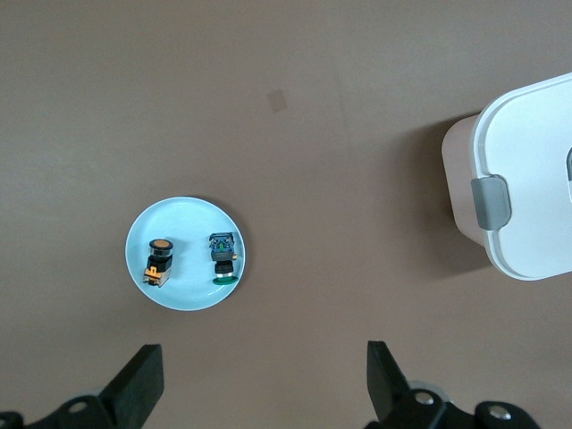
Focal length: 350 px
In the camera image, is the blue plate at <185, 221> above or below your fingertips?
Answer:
above
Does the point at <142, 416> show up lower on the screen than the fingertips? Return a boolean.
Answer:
true
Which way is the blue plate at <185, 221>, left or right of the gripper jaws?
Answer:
left
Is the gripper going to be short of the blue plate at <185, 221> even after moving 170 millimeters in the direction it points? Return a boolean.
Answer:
true
